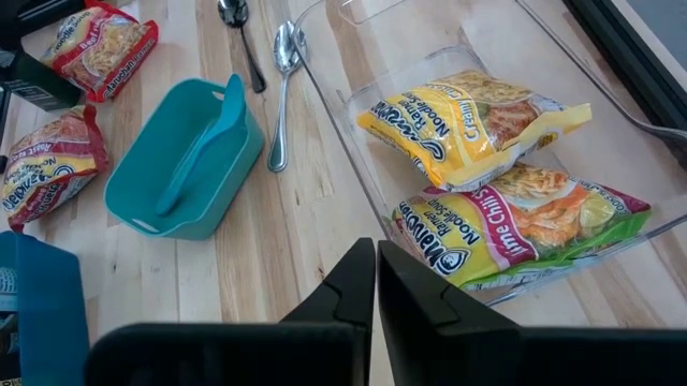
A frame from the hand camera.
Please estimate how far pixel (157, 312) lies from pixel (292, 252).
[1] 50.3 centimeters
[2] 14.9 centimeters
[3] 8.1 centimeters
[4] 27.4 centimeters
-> 2
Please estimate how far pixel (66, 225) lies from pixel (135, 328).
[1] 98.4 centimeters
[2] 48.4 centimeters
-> 2
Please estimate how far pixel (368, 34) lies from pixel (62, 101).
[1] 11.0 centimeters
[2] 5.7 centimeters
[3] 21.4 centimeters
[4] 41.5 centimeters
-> 4
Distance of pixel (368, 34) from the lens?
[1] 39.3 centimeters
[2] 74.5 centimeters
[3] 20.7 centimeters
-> 1
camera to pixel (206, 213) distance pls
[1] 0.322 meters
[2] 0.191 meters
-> 1
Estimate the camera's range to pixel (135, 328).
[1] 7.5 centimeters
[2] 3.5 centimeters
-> 2
